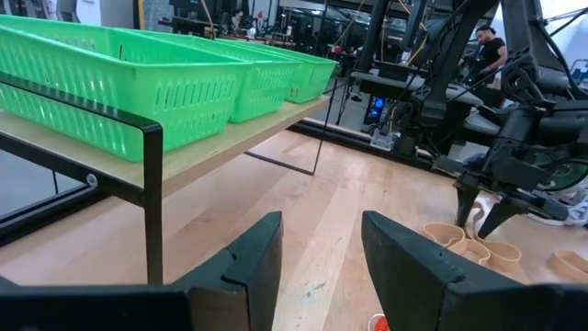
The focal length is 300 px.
What's the fingertip-to-target distance if the target is the basket at [172, 83]? Tell me briefly.
Distance from the claw tips to the basket at [172, 83] is estimated at 11.2 centimeters.

